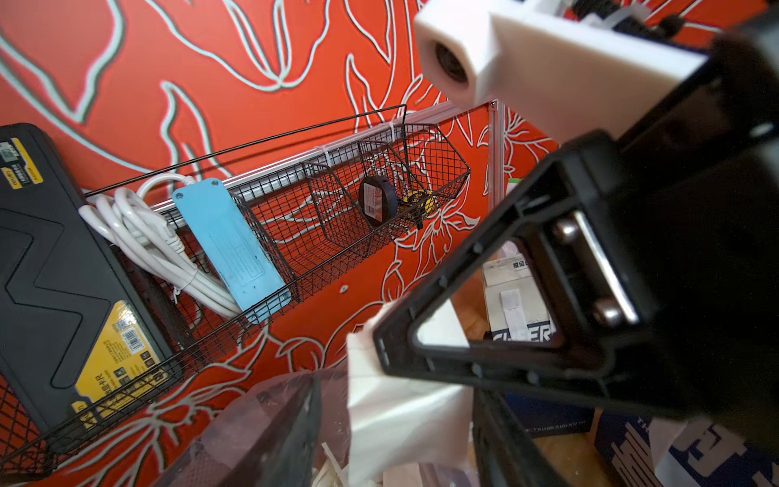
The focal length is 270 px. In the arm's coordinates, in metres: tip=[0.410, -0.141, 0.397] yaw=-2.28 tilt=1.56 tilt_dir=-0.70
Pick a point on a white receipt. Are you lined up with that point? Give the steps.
White receipt: pixel (509, 296)
Where the gripper would land if lowered vertically: (394, 390)
Gap right in the image ~ 0.117 m
Gap up in the image ~ 0.223 m
Image right, in the arm's axes = (cos(yaw), sin(yaw)) = (cos(-2.28), sin(-2.28)) = (-0.651, -0.759)
Image up, in the arm's axes = (-sin(yaw), cos(yaw)) = (0.759, -0.651)
Move = gap right * image right + gap up * image up = 0.117 * (-0.651, -0.759) + 0.223 * (0.759, -0.651) = (0.093, -0.234) m
Target = tip + move = (0.410, -0.141) + (0.093, -0.234) = (0.503, -0.375) m
Distance to move = sqrt(0.093**2 + (-0.234)**2) = 0.252 m
Lined up (within 0.02 m)? 0.252 >= 0.02, so no
